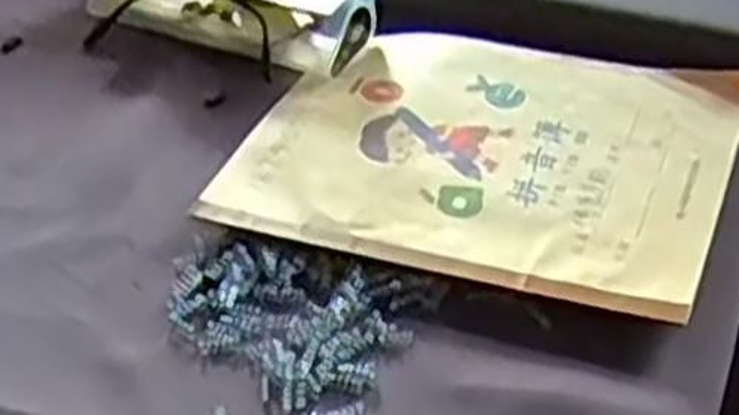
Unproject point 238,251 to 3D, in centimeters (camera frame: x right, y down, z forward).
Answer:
(-5.3, 1.8, 47.0)

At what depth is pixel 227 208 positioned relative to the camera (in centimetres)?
48.2

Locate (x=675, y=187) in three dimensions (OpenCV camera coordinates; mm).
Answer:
(126, -8, 457)

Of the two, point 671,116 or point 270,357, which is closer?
point 270,357

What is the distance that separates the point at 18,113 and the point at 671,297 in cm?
32.8

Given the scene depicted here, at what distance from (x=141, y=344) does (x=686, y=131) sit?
24.4 centimetres

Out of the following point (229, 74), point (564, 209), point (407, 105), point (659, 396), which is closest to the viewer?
point (659, 396)

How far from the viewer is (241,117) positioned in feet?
1.753

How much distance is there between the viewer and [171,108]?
1.827 ft

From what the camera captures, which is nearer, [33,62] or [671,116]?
[671,116]

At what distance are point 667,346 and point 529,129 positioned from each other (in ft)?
0.428

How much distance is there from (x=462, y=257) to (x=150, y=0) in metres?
0.253

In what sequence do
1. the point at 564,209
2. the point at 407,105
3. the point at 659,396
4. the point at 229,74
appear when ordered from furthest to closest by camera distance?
the point at 229,74 → the point at 407,105 → the point at 564,209 → the point at 659,396

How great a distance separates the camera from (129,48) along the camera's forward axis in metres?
0.598

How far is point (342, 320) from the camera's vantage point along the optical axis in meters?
0.439

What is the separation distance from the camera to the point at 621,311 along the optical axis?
0.418 metres

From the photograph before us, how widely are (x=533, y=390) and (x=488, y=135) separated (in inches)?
5.18

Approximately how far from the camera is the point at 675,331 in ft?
1.339

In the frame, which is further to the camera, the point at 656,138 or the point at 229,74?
the point at 229,74

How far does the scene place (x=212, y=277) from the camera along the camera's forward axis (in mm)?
464

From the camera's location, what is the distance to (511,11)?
563 millimetres

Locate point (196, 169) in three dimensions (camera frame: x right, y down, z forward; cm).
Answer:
(-7.6, -1.7, 51.1)

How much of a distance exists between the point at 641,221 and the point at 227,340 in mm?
169
